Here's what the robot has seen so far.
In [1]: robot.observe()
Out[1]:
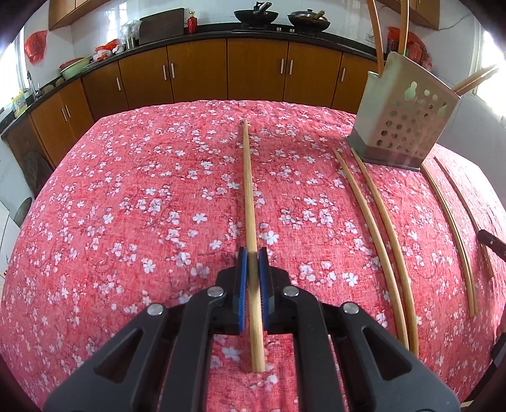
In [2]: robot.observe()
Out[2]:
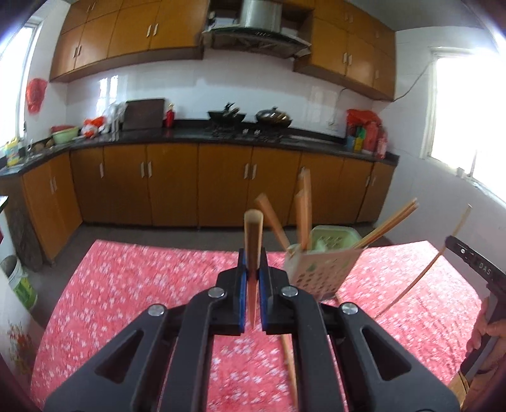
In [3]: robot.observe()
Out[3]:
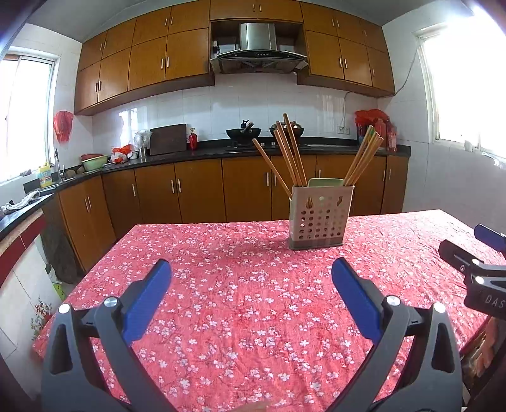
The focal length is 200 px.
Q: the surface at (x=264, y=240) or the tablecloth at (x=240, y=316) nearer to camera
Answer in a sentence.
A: Looking at the surface at (x=264, y=240) and the tablecloth at (x=240, y=316), what sits nearer the lens is the tablecloth at (x=240, y=316).
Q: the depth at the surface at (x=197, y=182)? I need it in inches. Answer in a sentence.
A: The estimated depth of the surface at (x=197, y=182) from the camera is 58 inches.
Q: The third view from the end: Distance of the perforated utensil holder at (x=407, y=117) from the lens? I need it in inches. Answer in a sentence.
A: Relative to the camera, the perforated utensil holder at (x=407, y=117) sits at a depth of 6 inches.
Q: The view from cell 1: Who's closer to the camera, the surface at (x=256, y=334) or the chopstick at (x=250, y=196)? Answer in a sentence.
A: From the camera's viewpoint, the closer of the surface at (x=256, y=334) and the chopstick at (x=250, y=196) is the surface at (x=256, y=334).
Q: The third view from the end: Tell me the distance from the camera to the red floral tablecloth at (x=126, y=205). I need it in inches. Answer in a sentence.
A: In camera coordinates, the red floral tablecloth at (x=126, y=205) has a depth of 6 inches.
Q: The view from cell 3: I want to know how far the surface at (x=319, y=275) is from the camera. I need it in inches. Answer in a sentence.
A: The surface at (x=319, y=275) is at a depth of 13 inches.
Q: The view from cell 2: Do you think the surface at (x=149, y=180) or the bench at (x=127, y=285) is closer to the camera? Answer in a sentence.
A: The surface at (x=149, y=180) and the bench at (x=127, y=285) differ in depth, and the closer of them is the bench at (x=127, y=285).
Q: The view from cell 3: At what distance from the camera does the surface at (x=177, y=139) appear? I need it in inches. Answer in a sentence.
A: The surface at (x=177, y=139) has a depth from the camera of 72 inches.
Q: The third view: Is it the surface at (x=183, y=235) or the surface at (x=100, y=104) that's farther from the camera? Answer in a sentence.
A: Between the surface at (x=183, y=235) and the surface at (x=100, y=104), the more distant from the lens is the surface at (x=100, y=104).
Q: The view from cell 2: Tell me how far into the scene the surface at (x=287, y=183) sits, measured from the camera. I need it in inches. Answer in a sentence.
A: The surface at (x=287, y=183) lies at roughly 59 inches from the camera.
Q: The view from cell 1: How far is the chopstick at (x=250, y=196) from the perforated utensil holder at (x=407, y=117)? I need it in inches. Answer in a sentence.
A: Measured point to point, the chopstick at (x=250, y=196) and the perforated utensil holder at (x=407, y=117) are 8 inches apart.
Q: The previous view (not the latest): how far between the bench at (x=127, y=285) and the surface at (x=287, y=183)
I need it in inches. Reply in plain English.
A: Straight-line distance, the bench at (x=127, y=285) to the surface at (x=287, y=183): 53 inches.
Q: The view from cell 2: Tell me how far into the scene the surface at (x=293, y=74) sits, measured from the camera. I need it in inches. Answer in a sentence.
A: The camera's distance to the surface at (x=293, y=74) comes out to 63 inches.
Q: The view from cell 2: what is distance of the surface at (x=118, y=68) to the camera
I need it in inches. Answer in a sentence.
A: The surface at (x=118, y=68) has a depth from the camera of 48 inches.
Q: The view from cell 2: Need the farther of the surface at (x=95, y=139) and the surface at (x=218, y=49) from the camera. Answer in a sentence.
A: Looking at the surface at (x=95, y=139) and the surface at (x=218, y=49), the one further back is the surface at (x=218, y=49).
